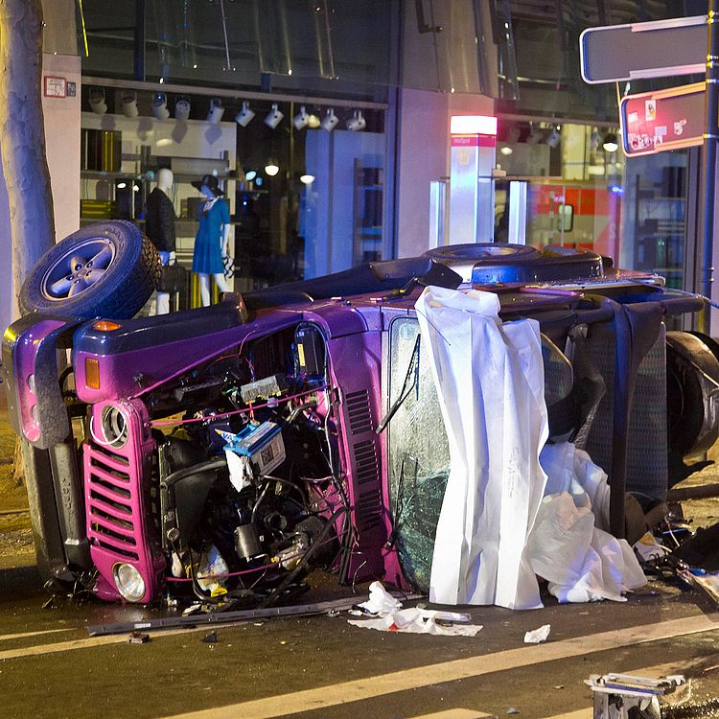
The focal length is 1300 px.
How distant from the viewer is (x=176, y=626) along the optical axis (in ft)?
18.9

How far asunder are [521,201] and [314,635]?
35.7 ft

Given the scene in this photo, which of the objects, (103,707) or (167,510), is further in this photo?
(167,510)

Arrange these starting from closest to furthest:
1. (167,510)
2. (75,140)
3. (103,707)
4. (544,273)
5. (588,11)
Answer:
(103,707) < (167,510) < (544,273) < (75,140) < (588,11)

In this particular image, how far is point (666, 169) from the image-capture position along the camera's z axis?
20.1 m

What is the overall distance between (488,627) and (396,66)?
11.3m

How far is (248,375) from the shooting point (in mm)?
6371

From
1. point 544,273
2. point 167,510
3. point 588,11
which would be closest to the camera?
point 167,510

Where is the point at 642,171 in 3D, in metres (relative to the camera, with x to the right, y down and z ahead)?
(4.27, -2.84, 19.66)

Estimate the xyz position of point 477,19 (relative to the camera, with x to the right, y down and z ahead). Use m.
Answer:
(1.38, -3.95, 15.16)

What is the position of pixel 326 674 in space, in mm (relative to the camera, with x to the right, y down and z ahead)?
(-129, 1232, 5105)

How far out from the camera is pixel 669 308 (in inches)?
281

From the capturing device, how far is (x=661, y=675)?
4949 millimetres

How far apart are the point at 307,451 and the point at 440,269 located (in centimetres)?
135

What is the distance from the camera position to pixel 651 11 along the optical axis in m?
17.8

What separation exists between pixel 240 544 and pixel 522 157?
12.7m

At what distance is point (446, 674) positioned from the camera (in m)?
5.10

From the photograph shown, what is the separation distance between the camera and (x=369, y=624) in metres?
5.82

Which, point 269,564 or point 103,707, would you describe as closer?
point 103,707

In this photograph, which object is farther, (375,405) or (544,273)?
(544,273)

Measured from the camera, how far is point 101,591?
20.5ft

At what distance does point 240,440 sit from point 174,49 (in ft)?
30.2

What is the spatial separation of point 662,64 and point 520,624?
17.8ft
